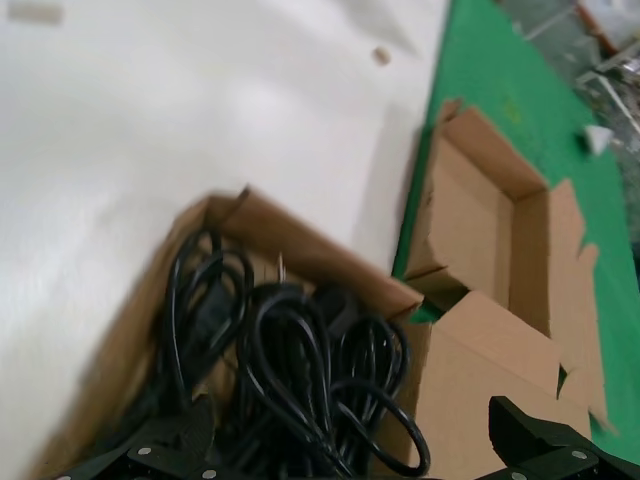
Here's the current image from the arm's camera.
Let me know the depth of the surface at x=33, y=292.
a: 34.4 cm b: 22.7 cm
b

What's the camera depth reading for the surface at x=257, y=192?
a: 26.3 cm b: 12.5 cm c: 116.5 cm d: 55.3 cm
a

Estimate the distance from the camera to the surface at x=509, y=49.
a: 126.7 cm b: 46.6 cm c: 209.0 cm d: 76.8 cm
d

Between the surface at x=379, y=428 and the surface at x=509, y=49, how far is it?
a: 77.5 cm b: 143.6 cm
a

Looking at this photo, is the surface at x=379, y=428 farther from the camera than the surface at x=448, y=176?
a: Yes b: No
b

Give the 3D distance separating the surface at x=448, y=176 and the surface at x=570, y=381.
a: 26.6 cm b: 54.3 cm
a

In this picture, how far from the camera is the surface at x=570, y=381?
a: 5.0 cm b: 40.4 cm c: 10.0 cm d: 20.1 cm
b

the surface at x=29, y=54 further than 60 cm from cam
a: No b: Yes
a

